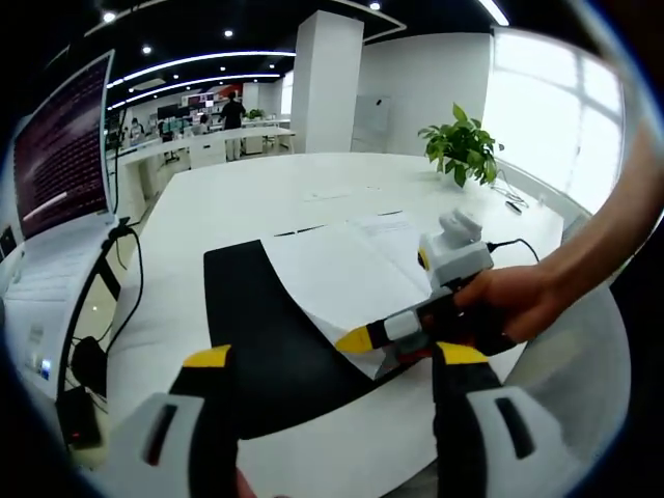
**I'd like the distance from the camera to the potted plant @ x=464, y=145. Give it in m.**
The range from the camera to the potted plant @ x=464, y=145 is 0.747 meters.

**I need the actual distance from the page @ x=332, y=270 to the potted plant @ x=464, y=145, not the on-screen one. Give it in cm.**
As the crow flies, the page @ x=332, y=270 to the potted plant @ x=464, y=145 is 84.4 centimeters.

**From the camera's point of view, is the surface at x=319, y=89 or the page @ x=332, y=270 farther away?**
Of the page @ x=332, y=270 and the surface at x=319, y=89, the more distant from the viewpoint is the surface at x=319, y=89.

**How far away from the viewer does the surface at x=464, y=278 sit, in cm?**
Looking through the camera, the surface at x=464, y=278 is about 18.1 centimeters away.

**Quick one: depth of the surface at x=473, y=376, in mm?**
The z-distance from the camera to the surface at x=473, y=376 is 66 millimeters.

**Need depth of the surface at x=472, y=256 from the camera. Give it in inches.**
The camera is separated from the surface at x=472, y=256 by 7.1 inches.

